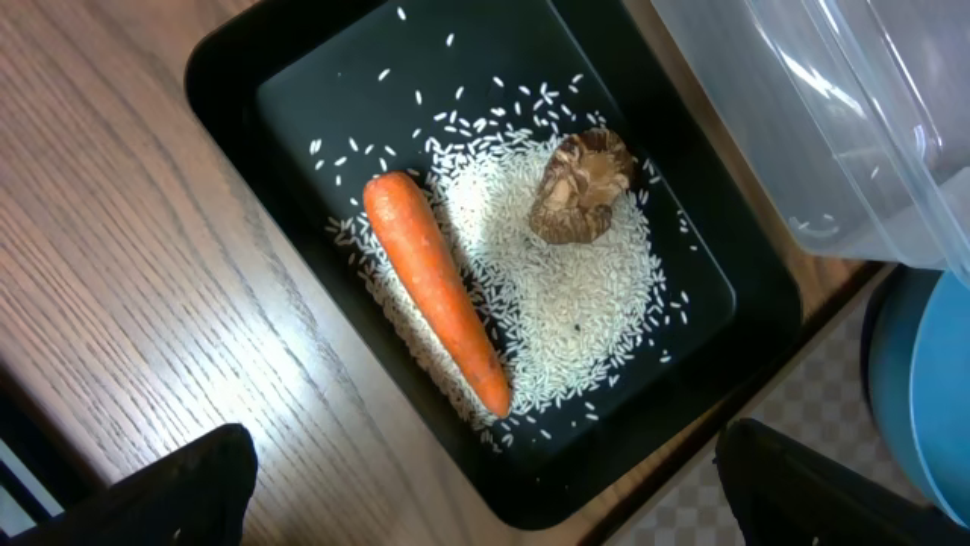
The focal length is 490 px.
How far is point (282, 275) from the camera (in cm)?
25.1
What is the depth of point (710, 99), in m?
0.271
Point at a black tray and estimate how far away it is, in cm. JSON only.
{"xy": [284, 90], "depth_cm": 24.5}
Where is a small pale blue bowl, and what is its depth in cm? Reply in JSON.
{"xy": [920, 332], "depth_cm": 24.9}
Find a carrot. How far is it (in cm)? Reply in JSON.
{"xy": [399, 211], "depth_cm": 22.5}
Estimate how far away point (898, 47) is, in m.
0.279
